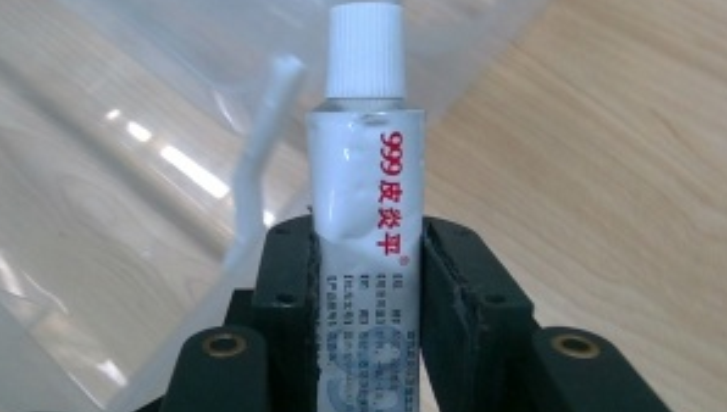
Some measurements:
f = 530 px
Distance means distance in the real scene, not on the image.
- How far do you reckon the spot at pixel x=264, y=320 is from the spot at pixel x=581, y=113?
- 10.7 inches
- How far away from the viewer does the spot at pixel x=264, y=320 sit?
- 2.9 inches
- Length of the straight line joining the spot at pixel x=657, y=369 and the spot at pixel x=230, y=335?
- 9.4 inches
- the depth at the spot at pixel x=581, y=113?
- 11.8 inches
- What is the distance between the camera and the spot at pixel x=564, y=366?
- 2.7 inches
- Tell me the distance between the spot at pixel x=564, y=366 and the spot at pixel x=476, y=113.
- 9.6 inches
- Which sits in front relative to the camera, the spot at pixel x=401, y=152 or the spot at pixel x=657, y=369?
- The spot at pixel x=401, y=152
